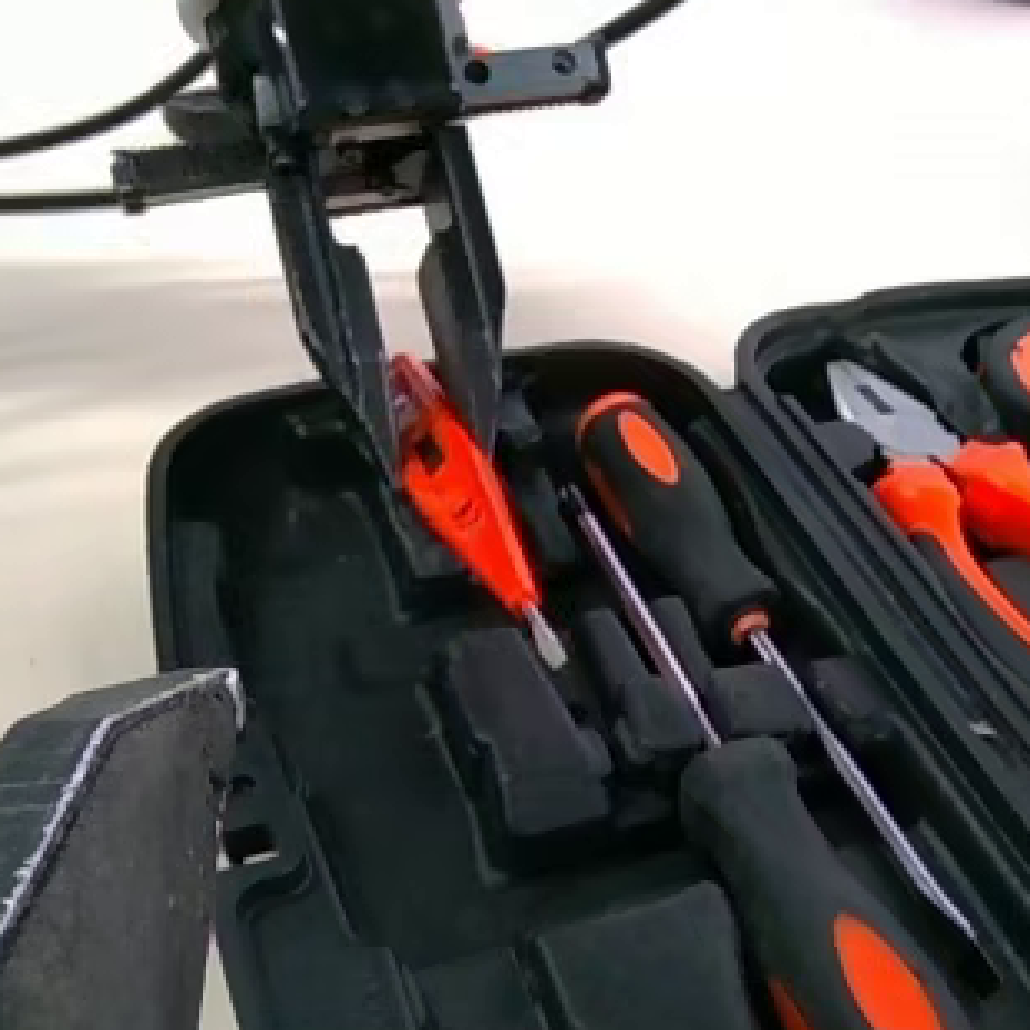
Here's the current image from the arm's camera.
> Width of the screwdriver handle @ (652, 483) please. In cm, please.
My estimate is 2 cm.
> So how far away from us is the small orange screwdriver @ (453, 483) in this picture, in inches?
Its depth is about 11 in.
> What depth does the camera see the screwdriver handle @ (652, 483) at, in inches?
The depth is 12 in.
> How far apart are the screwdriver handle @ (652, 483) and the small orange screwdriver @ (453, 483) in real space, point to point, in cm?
It comes to 5 cm.
